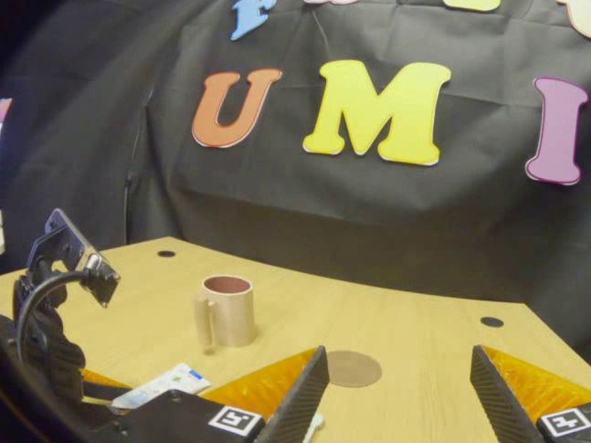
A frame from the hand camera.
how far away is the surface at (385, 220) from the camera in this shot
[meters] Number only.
0.675
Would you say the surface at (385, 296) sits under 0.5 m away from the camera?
no
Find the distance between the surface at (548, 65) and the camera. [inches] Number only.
17.1
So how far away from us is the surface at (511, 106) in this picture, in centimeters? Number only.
49.7
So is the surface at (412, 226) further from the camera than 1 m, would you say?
no
